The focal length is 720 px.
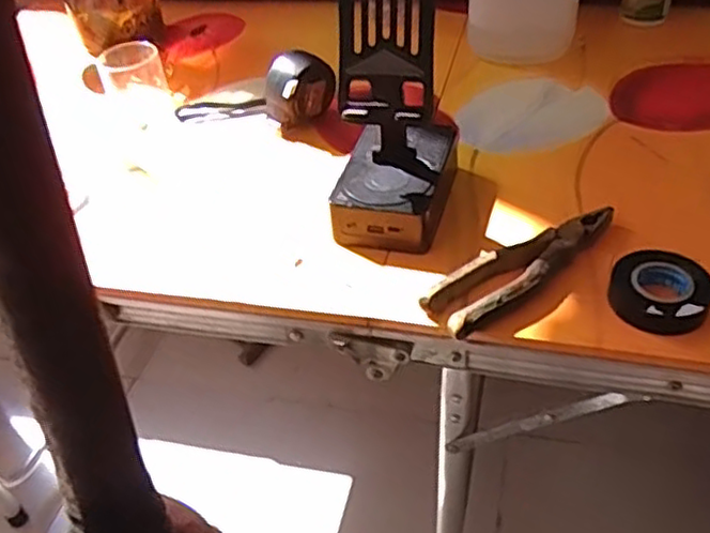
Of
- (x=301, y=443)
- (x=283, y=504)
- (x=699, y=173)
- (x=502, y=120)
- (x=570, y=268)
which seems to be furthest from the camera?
(x=301, y=443)

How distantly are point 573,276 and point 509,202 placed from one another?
9.3 cm

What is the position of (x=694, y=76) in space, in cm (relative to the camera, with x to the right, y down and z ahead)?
(31.9, -17.9, 67.9)

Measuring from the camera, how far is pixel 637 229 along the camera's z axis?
1.750 ft

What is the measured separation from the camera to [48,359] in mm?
169

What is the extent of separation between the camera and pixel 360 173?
54.6cm

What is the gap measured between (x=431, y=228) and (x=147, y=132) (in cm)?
32.5

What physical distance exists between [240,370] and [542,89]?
69.9cm

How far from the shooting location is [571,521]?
93.1 cm

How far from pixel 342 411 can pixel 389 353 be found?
0.62 metres

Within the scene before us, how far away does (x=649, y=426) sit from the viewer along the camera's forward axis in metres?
0.93

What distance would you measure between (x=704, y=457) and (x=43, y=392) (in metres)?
0.92

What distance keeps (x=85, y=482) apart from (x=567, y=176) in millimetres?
487

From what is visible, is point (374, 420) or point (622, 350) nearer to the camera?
point (622, 350)

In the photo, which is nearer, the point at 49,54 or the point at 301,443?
the point at 49,54

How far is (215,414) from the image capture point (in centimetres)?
118.9

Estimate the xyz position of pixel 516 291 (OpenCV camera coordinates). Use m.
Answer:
(0.107, 0.017, 0.475)

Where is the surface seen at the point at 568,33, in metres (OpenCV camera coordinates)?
(0.217, -0.237, 0.735)

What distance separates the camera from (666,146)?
60.3 cm

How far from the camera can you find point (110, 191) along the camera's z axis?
63.7 centimetres

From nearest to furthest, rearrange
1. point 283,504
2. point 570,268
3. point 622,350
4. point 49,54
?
point 622,350
point 570,268
point 49,54
point 283,504

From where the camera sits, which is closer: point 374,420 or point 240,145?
point 240,145

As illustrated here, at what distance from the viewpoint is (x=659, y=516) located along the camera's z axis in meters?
0.91
